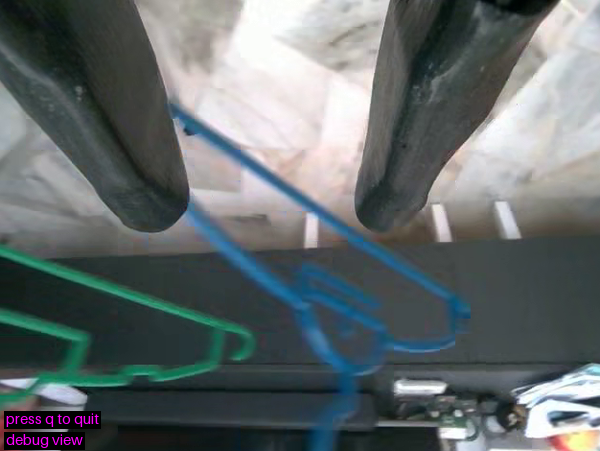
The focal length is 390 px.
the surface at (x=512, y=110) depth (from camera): 87.3 centimetres
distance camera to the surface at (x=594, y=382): 69.2 centimetres
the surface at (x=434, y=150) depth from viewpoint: 6.6 centimetres
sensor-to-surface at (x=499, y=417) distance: 93.5 centimetres
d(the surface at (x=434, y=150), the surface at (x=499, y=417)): 109.7 centimetres
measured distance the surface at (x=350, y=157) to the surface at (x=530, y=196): 53.7 centimetres
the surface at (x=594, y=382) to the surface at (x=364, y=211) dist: 84.1 centimetres
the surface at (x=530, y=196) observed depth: 108.4 centimetres
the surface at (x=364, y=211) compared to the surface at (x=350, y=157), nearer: the surface at (x=364, y=211)
